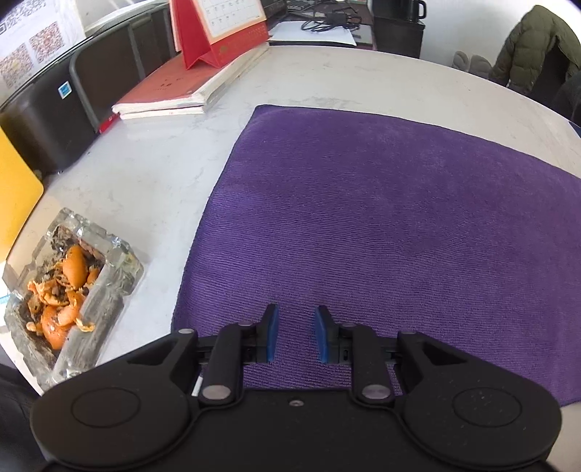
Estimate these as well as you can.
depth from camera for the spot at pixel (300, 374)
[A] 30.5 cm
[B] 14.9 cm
B

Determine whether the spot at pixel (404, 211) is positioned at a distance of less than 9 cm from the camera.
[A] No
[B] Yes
A

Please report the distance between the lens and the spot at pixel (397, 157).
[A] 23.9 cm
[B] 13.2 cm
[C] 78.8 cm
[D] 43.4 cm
A

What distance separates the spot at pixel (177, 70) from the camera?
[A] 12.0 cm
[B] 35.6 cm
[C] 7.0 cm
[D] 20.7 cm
B

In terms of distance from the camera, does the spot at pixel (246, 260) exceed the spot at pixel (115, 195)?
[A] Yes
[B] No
B

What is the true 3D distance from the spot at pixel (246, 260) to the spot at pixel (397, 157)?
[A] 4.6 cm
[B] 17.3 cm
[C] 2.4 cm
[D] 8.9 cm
B

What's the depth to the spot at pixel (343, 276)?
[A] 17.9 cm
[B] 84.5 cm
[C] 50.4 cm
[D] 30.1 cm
A

